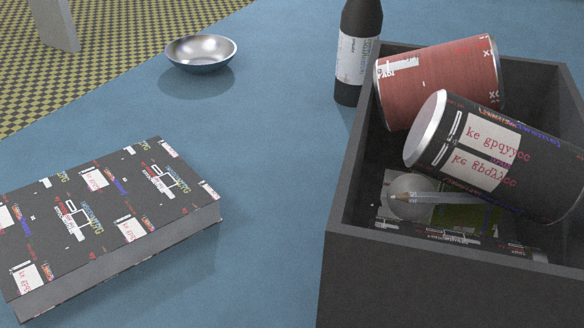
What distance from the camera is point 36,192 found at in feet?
1.677

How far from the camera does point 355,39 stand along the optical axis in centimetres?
66.2

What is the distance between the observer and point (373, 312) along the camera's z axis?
336 millimetres

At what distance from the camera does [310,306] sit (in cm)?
44.9

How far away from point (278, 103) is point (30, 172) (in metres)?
0.358

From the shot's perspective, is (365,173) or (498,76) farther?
(365,173)

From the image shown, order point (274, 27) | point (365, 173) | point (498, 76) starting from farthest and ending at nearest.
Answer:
point (274, 27) > point (365, 173) > point (498, 76)

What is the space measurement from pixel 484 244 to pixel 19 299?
0.402m

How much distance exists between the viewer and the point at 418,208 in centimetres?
39.8

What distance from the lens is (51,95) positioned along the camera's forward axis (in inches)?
83.08

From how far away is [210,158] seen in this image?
623 millimetres

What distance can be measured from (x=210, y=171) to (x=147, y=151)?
0.268ft

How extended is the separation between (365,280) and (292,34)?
0.711 m

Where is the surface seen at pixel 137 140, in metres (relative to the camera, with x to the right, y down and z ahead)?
(-0.214, -0.033, 0.650)

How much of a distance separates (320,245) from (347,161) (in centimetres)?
18.2

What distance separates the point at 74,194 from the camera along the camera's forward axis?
0.511 metres

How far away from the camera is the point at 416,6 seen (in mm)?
1083

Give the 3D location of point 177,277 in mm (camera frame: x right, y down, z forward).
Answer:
(-115, 114, 472)

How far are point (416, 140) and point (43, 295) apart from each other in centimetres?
35.6

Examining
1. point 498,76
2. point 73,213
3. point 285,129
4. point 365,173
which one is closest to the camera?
point 498,76

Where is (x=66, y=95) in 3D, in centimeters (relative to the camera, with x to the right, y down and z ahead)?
(-101.9, -31.0, 211.3)

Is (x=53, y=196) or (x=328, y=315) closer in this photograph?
(x=328, y=315)

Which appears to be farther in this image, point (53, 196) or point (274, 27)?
point (274, 27)
